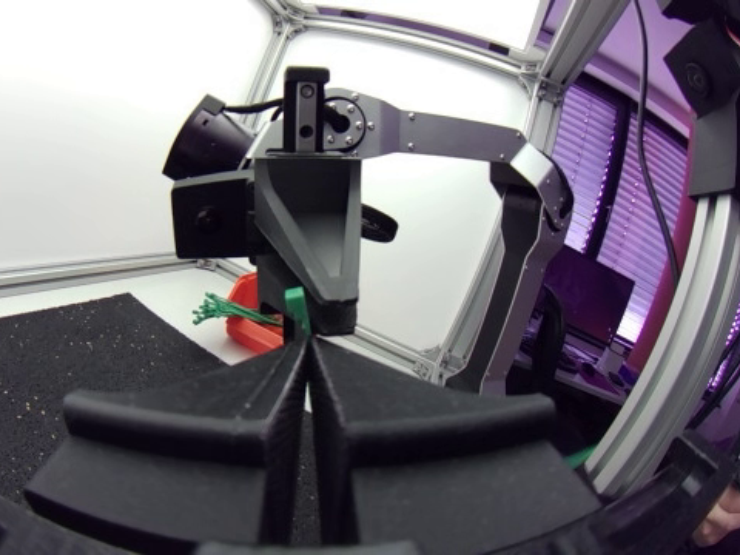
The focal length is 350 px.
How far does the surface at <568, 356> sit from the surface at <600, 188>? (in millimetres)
about 1465 millimetres

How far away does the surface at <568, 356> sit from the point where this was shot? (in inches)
about 59 inches

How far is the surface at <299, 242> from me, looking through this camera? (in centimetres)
about 12 centimetres

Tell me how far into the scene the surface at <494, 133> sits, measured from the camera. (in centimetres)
about 33 centimetres

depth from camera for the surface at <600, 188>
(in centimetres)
about 219 centimetres

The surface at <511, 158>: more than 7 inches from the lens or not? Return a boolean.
true

